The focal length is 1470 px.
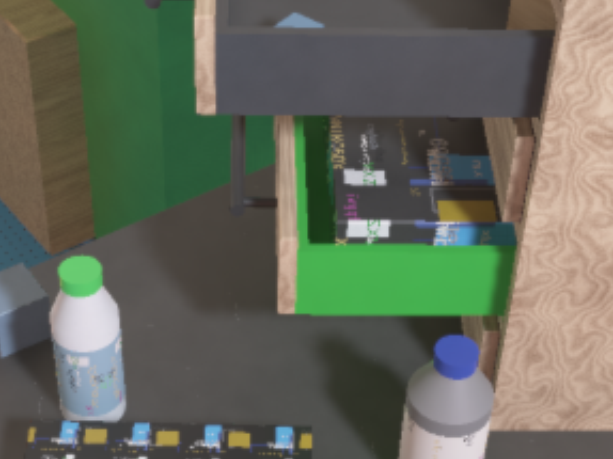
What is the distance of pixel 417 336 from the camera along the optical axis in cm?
119.8

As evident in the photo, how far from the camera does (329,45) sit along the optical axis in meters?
0.916

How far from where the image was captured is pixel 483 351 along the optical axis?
1094 millimetres

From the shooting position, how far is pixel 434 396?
3.284 ft

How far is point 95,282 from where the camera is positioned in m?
1.030

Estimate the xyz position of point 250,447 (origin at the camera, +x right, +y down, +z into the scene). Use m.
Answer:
(-0.040, 0.157, 1.051)

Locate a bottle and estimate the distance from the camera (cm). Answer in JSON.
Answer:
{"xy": [86, 344], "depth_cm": 104.9}

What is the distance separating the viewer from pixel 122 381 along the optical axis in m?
1.105

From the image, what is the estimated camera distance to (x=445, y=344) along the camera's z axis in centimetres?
100.0

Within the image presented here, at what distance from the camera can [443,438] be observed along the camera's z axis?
1010 millimetres

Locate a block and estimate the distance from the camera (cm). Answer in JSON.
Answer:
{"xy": [11, 310], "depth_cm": 113.9}
